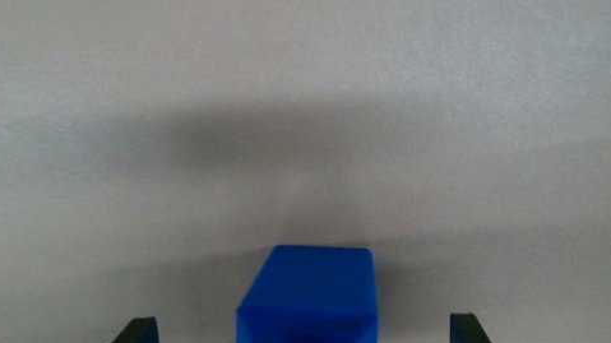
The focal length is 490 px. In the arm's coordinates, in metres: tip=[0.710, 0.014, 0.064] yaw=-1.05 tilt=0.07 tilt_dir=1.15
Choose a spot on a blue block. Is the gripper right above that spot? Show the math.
Blue block: at (306, 314)
Where the gripper would land: (311, 303)
Offset right in the picture ~ -0.001 m
Offset up in the picture ~ -0.002 m
Picture right, in the arm's axes = (cos(yaw), sin(yaw)) = (cos(-1.05), sin(-1.05)) = (0.498, -0.867)
Picture up, in the arm's axes = (-sin(yaw), cos(yaw)) = (0.867, 0.498)
Move = offset right * picture right + offset up * picture up = -0.001 * (0.498, -0.867) + (-0.002) * (0.867, 0.498) = (-0.002, 0.000) m
Goal = tip + move = (0.710, 0.014) + (-0.002, 0.000) = (0.708, 0.014) m
Length of the move = sqrt((-0.002)**2 + 0.000**2) = 0.002 m
Lined up (within 0.02 m)? 0.002 < 0.02, so yes
